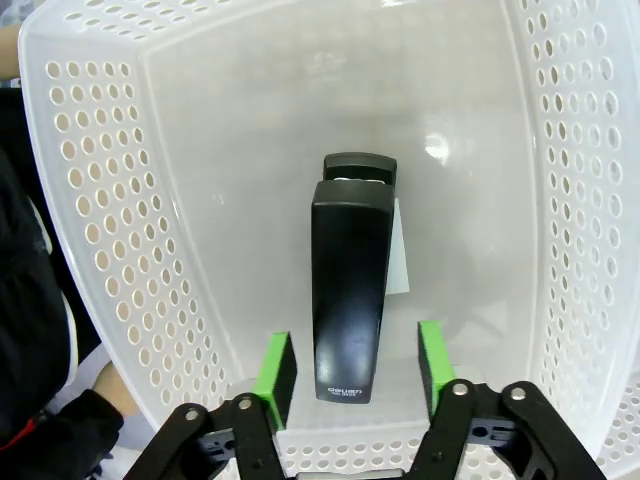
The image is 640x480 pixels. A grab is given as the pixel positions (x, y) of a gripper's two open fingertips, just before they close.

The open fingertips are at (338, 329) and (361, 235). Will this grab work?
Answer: No

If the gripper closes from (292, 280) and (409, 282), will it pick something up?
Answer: Yes

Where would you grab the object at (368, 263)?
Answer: [[296, 281], [403, 289]]

